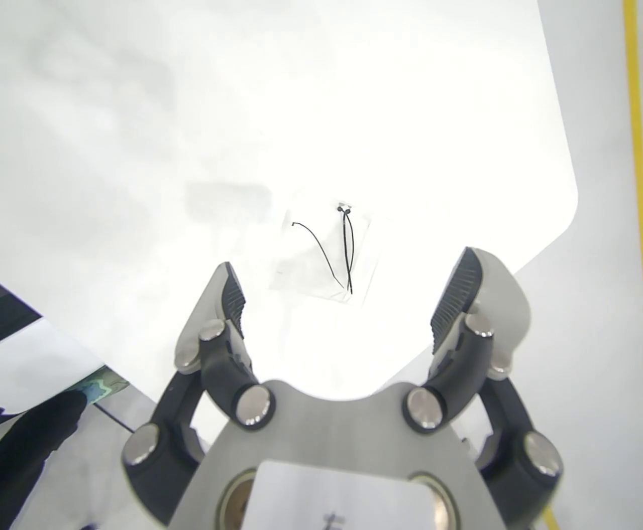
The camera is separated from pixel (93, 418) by 79.3 centimeters.
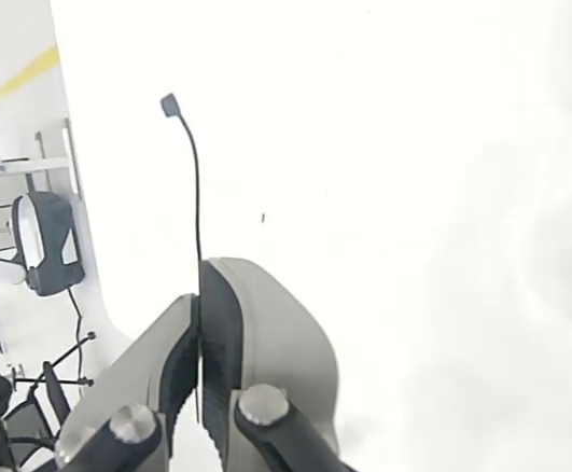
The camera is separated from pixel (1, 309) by 419.1 centimeters.
